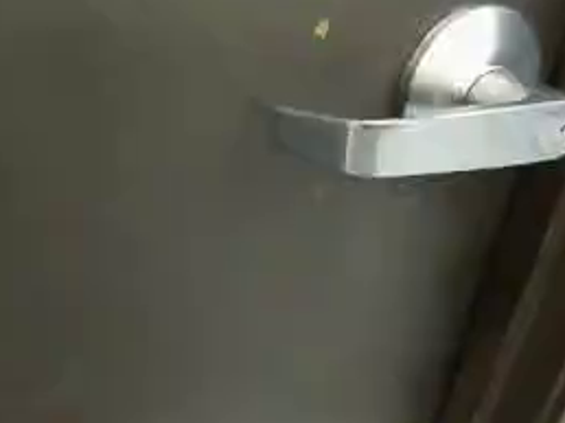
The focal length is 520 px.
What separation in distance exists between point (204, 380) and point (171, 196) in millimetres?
127

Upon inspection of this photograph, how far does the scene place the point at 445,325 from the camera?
1.302ft

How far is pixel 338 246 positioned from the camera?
0.326 metres

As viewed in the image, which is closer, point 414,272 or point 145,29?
point 145,29

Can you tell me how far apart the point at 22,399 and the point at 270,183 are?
0.188 m

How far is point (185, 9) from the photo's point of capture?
0.804 ft

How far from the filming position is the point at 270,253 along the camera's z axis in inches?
12.11

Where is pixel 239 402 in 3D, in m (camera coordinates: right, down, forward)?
(-0.029, 0.131, 0.342)

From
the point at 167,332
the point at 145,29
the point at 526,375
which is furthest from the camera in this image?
the point at 526,375

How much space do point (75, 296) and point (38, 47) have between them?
118 millimetres

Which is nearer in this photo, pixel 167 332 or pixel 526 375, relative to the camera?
pixel 167 332

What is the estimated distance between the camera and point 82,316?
273 mm

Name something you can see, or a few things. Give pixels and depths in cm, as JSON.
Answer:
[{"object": "silver door handle", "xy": [465, 134], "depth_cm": 24.4}]

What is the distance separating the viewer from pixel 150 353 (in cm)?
29.8

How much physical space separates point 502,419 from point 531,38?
0.261 meters

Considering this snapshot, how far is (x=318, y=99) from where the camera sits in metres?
0.286

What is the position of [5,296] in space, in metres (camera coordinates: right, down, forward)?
(-0.141, 0.042, 0.252)

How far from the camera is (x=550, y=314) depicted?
14.02 inches
